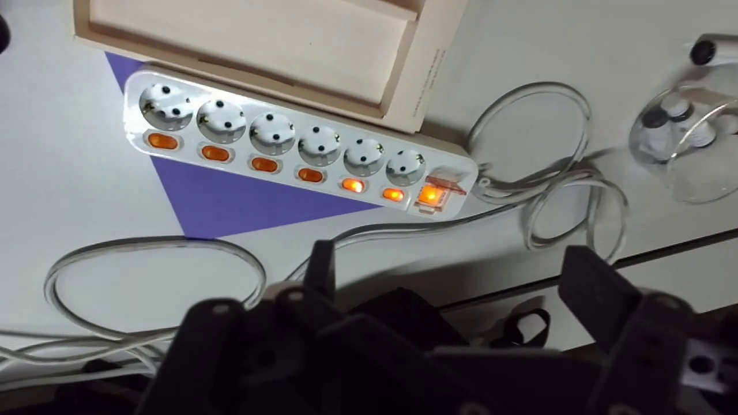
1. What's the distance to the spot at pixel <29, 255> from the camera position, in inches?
about 16.7in
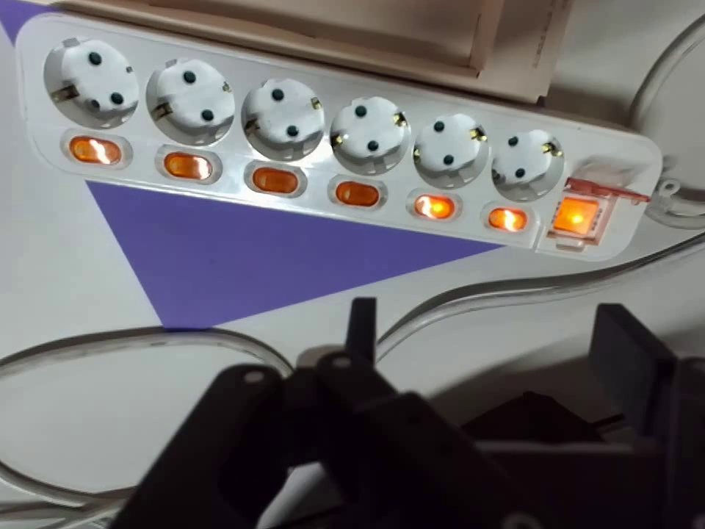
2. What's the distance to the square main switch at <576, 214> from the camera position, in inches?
about 11.5in
